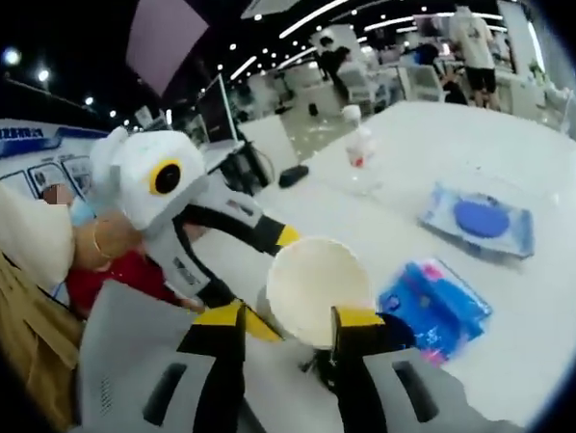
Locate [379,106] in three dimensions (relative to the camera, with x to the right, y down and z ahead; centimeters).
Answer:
(132.0, -157.7, 241.6)

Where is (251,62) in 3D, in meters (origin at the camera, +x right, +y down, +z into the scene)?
(-0.906, -3.922, 4.057)

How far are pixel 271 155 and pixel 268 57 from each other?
410.0cm

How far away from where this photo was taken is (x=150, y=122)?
3.20 m

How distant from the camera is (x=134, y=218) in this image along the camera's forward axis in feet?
0.37

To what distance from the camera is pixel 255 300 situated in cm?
30.5

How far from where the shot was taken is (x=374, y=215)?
0.34 m

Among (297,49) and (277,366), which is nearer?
(277,366)

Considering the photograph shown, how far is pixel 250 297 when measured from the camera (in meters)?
0.31

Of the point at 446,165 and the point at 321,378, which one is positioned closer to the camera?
the point at 321,378

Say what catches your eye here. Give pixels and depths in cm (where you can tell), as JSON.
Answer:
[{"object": "small clear bottle", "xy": [360, 149]}, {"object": "tray", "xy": [480, 220]}, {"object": "packet", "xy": [434, 307], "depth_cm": 16.4}]

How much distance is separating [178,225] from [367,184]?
38.3 cm

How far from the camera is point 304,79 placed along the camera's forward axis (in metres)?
4.30

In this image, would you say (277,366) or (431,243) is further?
(431,243)

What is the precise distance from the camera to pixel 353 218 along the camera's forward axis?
361mm

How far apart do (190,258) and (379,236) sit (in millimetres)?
273

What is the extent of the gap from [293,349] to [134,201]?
23.5 cm

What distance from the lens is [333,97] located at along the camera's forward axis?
3552 millimetres
